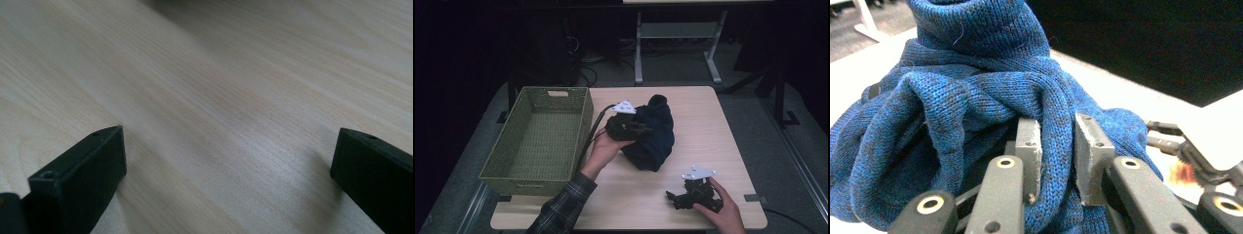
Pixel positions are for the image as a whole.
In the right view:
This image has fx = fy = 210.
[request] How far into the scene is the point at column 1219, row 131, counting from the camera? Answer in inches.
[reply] 7.6 in
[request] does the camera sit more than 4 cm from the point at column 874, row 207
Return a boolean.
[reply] true
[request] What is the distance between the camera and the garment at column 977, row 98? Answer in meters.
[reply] 0.089 m
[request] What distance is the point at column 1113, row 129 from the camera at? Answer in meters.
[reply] 0.104 m
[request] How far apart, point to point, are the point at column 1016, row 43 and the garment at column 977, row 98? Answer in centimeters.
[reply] 3.2 cm
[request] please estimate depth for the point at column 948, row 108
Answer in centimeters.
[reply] 7.7 cm
